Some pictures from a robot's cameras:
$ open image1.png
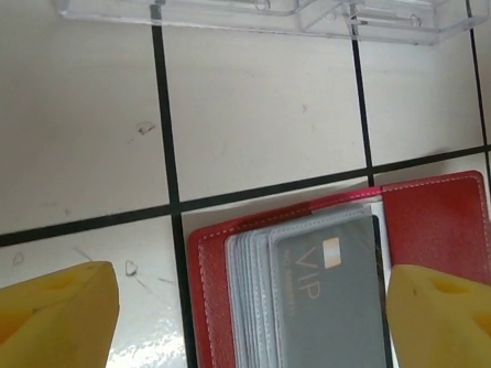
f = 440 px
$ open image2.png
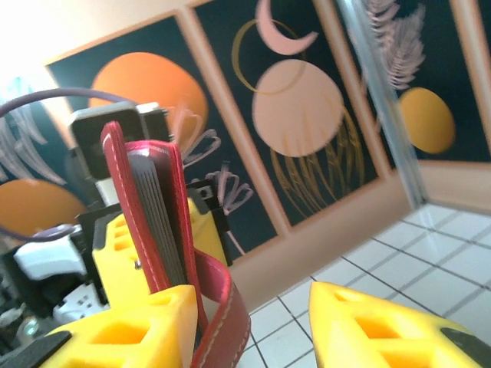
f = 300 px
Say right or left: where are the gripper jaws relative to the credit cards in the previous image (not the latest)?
left
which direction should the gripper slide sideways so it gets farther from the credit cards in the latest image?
right
